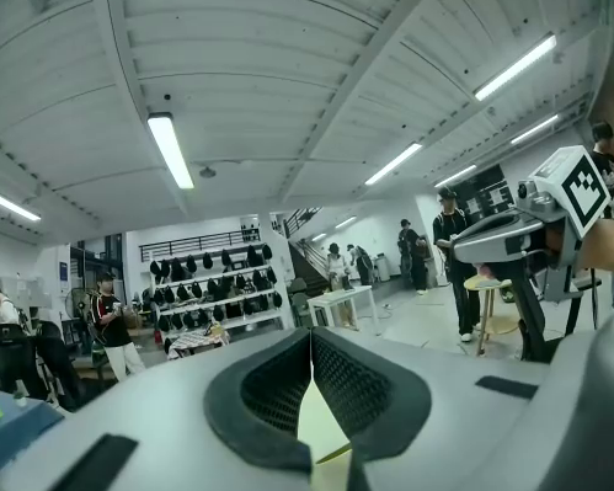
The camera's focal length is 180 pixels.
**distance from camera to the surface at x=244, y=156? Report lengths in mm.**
2354 millimetres

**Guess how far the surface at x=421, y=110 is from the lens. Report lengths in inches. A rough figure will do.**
77 inches

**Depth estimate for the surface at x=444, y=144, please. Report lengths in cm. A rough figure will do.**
290 centimetres

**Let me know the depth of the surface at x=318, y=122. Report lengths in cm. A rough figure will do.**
201 centimetres

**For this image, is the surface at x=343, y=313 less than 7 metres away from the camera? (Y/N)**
Y

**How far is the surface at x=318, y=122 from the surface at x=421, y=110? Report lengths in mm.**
1493 millimetres

